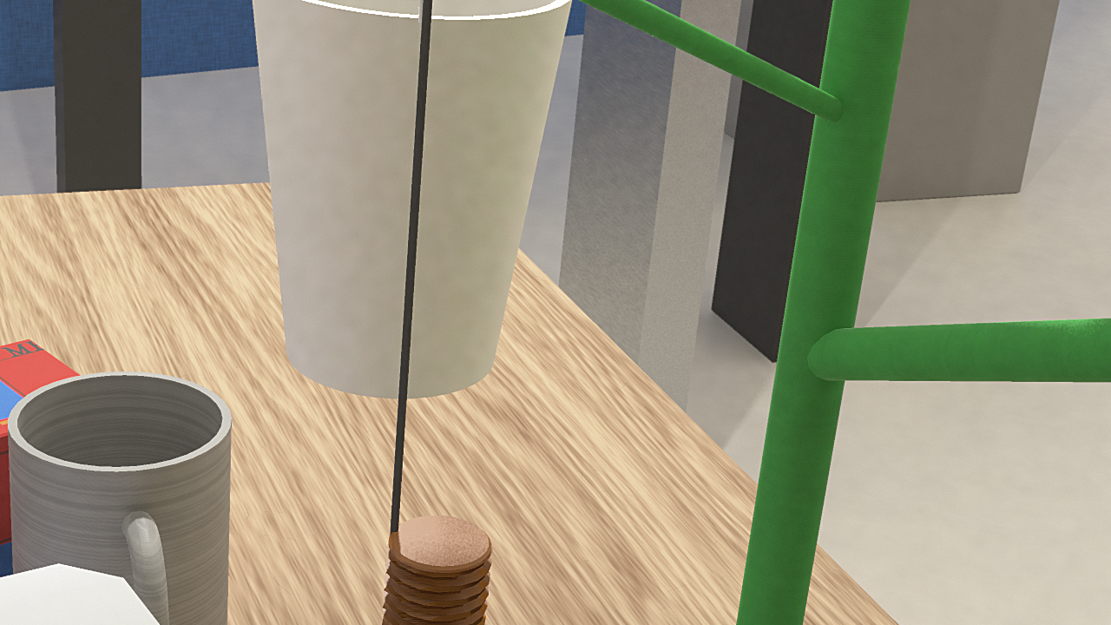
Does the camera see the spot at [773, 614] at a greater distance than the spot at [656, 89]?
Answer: no
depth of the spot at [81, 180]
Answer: 239.9 centimeters
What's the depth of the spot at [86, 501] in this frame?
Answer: 55.4 centimeters
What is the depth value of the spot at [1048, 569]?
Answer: 203.8 centimeters
